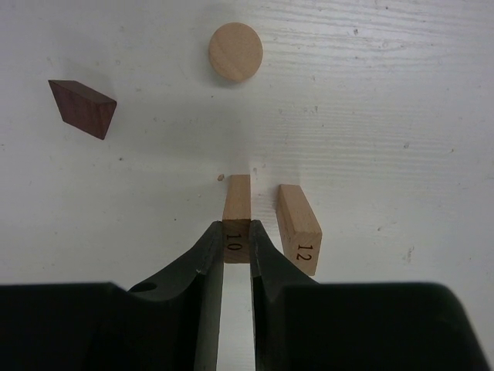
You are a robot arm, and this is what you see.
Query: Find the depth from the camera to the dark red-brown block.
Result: Looking through the camera, the dark red-brown block is about 18 centimeters away.
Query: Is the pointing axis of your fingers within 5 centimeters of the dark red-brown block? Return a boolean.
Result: False
